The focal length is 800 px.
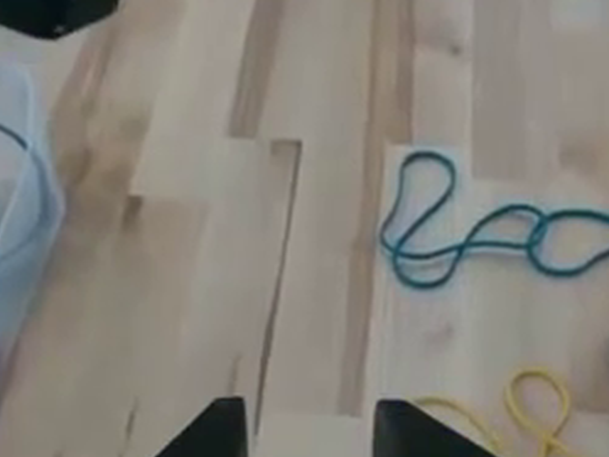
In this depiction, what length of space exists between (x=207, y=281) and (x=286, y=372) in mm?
62

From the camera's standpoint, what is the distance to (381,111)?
0.441 meters

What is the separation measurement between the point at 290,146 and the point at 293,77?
0.168ft

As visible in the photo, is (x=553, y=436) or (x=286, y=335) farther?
(x=286, y=335)

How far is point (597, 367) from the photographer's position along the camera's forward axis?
347 mm

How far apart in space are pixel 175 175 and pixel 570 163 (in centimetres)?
20.1

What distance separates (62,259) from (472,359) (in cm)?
20.4

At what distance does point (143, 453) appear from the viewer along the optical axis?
33.1 centimetres

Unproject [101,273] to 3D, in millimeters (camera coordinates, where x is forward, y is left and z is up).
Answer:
(387, 101, -23)

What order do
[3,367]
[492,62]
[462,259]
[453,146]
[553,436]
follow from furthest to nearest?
[492,62] → [453,146] → [462,259] → [3,367] → [553,436]

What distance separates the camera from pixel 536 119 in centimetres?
43.2

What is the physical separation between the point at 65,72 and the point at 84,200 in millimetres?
101

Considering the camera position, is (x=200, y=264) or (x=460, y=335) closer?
(x=460, y=335)

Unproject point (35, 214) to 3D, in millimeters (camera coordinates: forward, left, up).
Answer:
(383, 132, 7)

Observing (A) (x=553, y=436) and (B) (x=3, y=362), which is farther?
(B) (x=3, y=362)

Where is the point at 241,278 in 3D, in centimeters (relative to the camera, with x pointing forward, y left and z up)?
(38.1, 3.1, -2.5)

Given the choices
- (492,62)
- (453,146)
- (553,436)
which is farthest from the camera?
(492,62)

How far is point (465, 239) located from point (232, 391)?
5.28 inches

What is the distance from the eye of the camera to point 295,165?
422 millimetres

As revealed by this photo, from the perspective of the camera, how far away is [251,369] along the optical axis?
35.2 centimetres

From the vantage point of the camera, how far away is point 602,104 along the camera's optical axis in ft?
1.431

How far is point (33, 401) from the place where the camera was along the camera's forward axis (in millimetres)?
347

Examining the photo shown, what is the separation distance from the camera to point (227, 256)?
39.0cm
